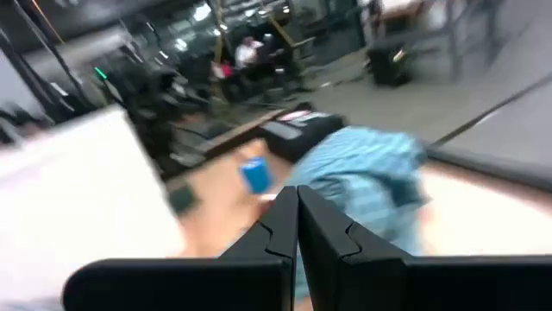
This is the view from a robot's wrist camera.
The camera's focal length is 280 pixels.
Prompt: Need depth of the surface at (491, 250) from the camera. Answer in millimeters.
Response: 252

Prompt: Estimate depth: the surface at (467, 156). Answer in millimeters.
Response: 359

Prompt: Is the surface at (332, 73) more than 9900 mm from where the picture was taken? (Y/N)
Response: N

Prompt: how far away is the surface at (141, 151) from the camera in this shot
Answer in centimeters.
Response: 37.6

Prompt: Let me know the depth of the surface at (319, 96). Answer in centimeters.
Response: 428.8

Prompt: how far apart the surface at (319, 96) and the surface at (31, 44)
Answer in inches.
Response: 150.6

